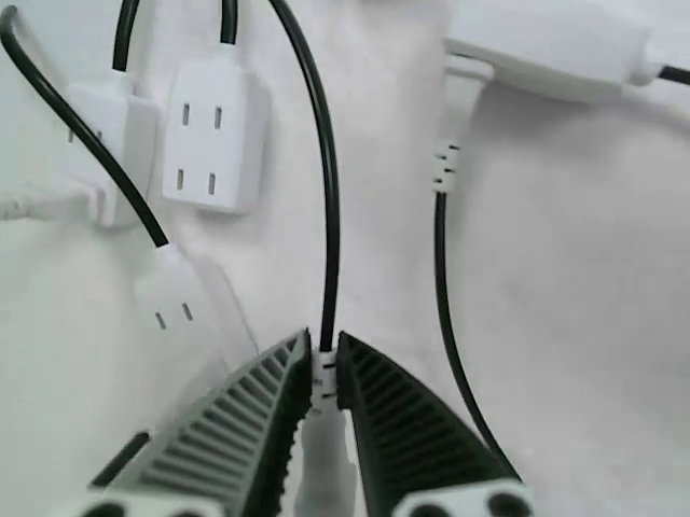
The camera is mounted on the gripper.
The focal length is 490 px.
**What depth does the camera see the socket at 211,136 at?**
14.8 cm.

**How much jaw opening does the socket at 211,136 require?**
3.0 cm.

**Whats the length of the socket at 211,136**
4.8 cm.

